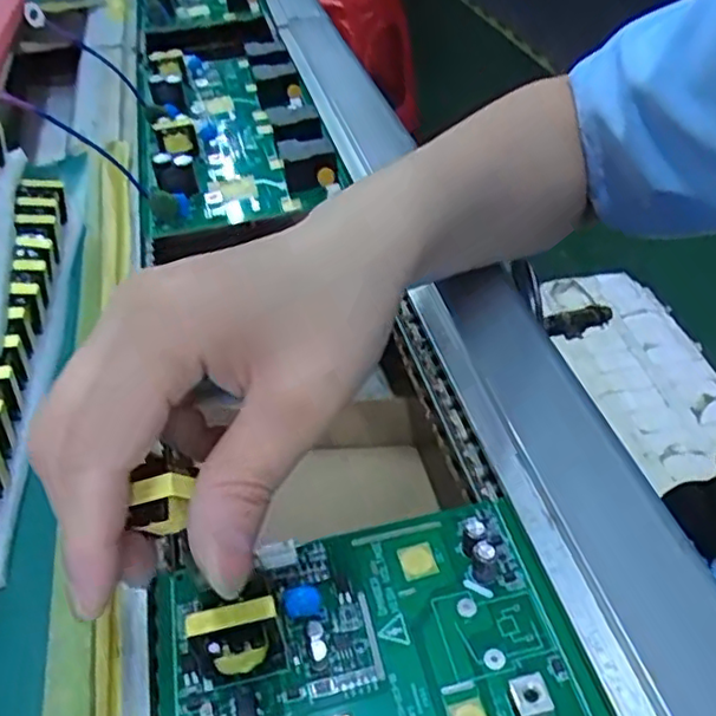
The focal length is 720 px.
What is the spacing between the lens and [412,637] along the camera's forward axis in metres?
0.221

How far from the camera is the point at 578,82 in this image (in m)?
0.345

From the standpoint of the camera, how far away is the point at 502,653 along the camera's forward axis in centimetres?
21.6

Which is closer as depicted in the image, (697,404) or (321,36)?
(321,36)

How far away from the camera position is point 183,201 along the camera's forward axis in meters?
0.415

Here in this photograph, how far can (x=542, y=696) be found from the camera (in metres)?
0.197

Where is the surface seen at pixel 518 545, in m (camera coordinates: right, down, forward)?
(0.054, 0.063, 0.244)

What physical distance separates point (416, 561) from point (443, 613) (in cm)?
2.0

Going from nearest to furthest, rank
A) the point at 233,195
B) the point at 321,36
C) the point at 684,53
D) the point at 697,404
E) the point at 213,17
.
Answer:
the point at 684,53 < the point at 233,195 < the point at 321,36 < the point at 213,17 < the point at 697,404

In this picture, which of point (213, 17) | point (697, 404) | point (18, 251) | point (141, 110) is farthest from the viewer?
point (697, 404)

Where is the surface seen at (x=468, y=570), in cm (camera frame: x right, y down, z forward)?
(3.6, 7.0, 23.6)

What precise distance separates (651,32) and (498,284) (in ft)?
0.404

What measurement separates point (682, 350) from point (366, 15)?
129.1 centimetres

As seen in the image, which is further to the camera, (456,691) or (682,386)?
(682,386)

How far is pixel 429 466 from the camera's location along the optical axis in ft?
1.371

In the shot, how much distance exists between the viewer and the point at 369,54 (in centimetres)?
194.8

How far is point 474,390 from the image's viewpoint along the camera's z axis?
0.296 metres

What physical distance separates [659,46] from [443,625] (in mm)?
239

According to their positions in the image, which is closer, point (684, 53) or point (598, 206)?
point (684, 53)

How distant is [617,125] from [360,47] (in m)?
1.721

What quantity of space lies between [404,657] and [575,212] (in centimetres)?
23.0

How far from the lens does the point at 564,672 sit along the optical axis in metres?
0.210

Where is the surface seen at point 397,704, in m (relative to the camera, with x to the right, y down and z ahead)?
(0.011, 0.099, 0.207)
